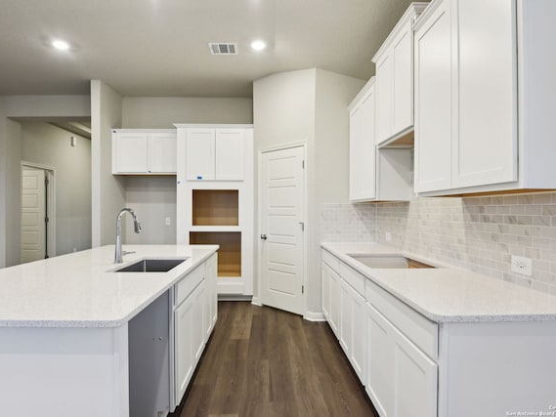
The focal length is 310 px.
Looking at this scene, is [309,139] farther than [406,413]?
Yes

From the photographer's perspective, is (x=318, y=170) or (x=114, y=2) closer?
(x=114, y=2)

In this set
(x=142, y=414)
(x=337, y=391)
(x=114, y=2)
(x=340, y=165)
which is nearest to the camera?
(x=142, y=414)

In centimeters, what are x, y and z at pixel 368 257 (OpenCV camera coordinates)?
(81, 44, 277)

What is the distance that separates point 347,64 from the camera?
356 cm

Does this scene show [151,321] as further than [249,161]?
No

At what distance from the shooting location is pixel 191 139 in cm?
423

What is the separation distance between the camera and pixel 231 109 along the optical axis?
4.85m

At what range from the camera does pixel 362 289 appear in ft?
6.88

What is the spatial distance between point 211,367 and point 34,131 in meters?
5.55

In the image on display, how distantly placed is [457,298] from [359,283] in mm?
860

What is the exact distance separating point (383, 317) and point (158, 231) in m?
4.02

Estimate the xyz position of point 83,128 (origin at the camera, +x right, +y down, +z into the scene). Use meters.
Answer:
(-4.07, -1.68, 6.47)

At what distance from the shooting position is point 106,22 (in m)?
2.88

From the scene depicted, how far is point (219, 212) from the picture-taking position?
4.58 meters

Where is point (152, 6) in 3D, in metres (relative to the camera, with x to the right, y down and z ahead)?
(-1.06, -1.72, 2.62)

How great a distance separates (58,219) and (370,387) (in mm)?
6601

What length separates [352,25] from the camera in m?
2.85

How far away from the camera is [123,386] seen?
1179 mm

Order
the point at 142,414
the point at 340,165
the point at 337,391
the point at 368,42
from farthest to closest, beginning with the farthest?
the point at 340,165
the point at 368,42
the point at 337,391
the point at 142,414

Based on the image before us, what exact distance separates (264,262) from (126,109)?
127 inches

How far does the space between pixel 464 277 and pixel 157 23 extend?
324cm

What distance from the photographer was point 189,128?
166 inches
